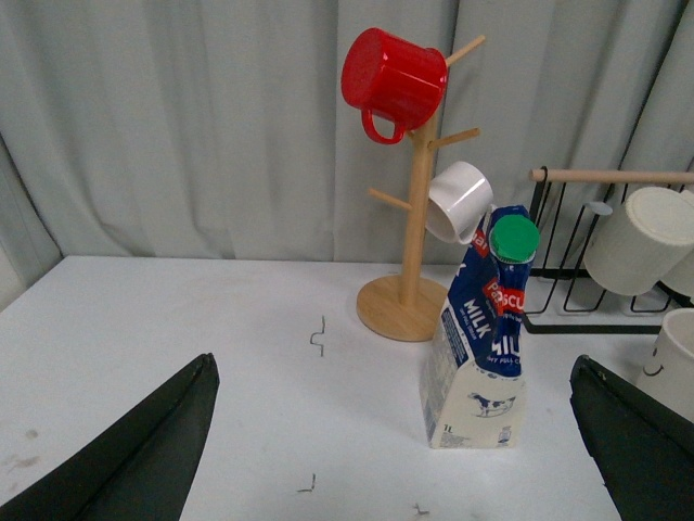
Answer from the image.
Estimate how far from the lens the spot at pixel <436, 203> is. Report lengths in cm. approximately 46.7 cm
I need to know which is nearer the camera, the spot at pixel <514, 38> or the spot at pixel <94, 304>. the spot at pixel <514, 38>
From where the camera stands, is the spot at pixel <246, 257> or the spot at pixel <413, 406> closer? the spot at pixel <413, 406>
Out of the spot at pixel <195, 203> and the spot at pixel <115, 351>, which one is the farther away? the spot at pixel <195, 203>
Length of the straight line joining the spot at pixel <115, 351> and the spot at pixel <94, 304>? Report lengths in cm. approximately 10.8 cm
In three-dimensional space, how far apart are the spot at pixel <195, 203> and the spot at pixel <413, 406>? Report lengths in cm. approximately 38.2 cm
